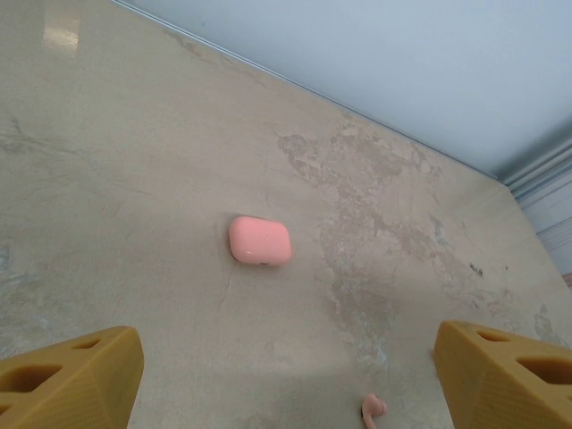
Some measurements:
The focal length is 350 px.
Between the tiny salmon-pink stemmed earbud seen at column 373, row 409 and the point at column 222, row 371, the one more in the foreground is the point at column 222, row 371.
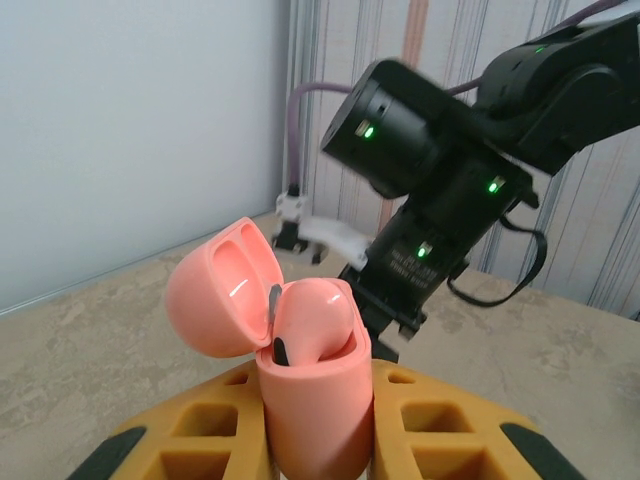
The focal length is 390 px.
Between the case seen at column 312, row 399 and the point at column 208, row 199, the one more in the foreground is the case seen at column 312, row 399.
